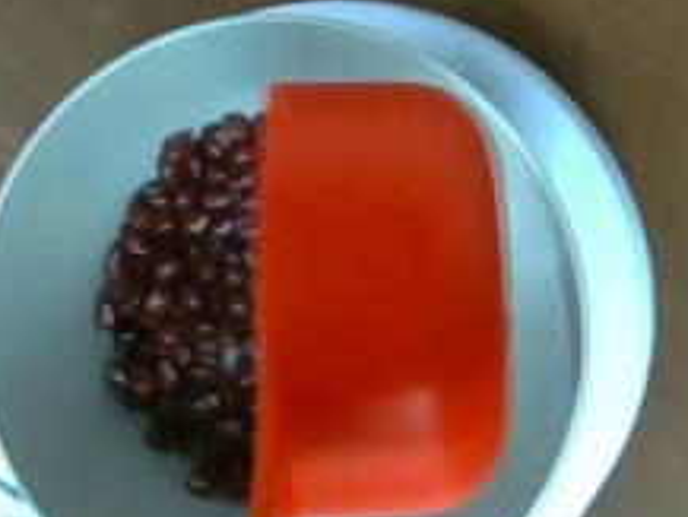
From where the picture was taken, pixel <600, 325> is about 0.23 meters away.
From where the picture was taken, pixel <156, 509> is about 0.23 meters away.
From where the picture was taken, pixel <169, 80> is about 0.21 meters away.
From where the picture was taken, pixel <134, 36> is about 0.29 meters away.
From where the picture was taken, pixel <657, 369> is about 0.27 meters away.
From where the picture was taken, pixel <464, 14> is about 0.27 meters away.
